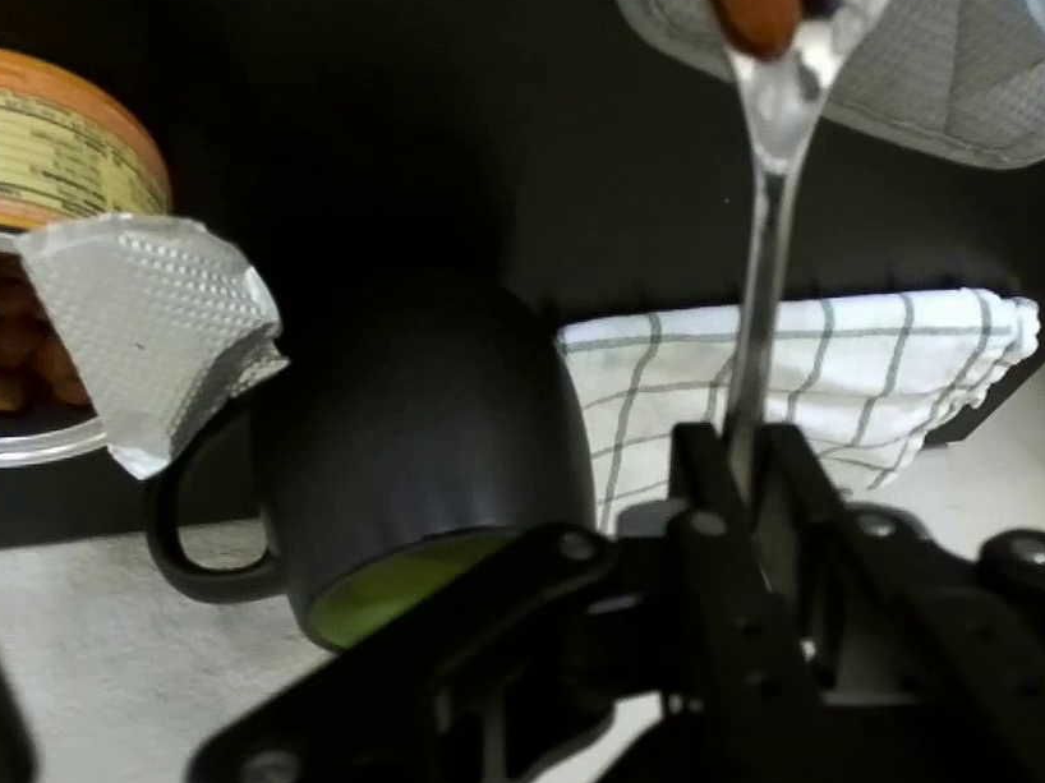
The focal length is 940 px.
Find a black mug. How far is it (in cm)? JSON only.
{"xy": [418, 428], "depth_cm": 25.1}
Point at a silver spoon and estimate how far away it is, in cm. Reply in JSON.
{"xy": [787, 83], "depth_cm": 13.8}
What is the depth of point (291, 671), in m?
0.390
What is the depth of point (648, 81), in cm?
27.3
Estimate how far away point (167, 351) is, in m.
0.214
